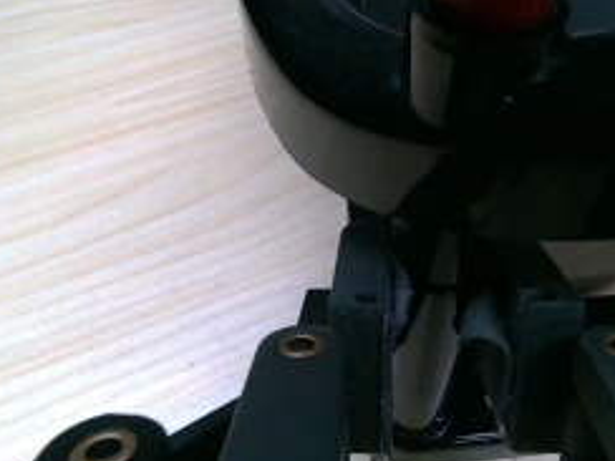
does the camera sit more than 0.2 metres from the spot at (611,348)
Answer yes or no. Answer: no
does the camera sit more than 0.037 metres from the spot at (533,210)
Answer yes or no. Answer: yes
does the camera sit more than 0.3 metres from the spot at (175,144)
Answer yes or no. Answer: no
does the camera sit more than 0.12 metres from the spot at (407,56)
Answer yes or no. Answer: no
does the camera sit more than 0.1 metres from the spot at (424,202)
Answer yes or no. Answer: no
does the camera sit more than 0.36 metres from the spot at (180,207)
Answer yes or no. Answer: no
